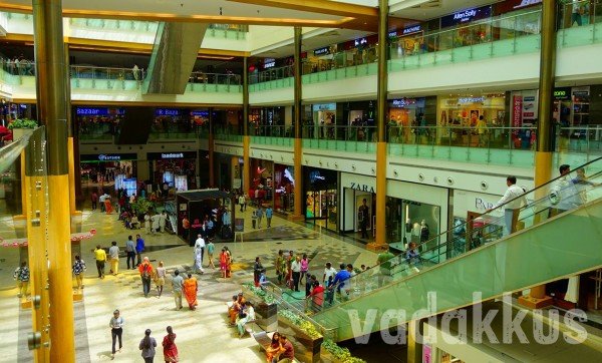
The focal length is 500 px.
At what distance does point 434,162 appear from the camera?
17344 millimetres

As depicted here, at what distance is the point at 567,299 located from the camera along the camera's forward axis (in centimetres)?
1322

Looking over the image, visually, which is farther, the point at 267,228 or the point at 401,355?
the point at 267,228

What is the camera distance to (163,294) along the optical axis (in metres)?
15.6

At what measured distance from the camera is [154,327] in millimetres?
12961

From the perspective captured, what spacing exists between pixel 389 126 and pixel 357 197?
4.79 m

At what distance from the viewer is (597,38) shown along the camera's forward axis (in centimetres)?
1181

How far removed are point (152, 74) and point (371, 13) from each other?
13302 mm

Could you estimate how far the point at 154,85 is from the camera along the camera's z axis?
2773cm

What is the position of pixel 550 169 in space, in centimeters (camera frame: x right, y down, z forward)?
(651, -30, 1317)

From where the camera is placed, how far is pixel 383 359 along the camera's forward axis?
1179 cm

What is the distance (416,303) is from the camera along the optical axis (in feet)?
32.4

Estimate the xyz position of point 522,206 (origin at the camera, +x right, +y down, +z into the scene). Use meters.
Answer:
(3.71, 0.41, 8.47)

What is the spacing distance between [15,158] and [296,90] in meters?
23.6

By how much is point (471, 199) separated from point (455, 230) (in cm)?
695

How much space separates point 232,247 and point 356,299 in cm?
1089

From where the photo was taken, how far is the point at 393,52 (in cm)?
1898

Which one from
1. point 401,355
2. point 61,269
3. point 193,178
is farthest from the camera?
point 193,178

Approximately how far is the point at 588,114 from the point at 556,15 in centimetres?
418

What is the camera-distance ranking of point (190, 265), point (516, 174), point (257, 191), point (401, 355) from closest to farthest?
1. point (401, 355)
2. point (516, 174)
3. point (190, 265)
4. point (257, 191)

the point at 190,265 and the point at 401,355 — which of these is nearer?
the point at 401,355

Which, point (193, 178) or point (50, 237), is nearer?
point (50, 237)

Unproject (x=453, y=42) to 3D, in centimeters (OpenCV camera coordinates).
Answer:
(492, -450, 1634)
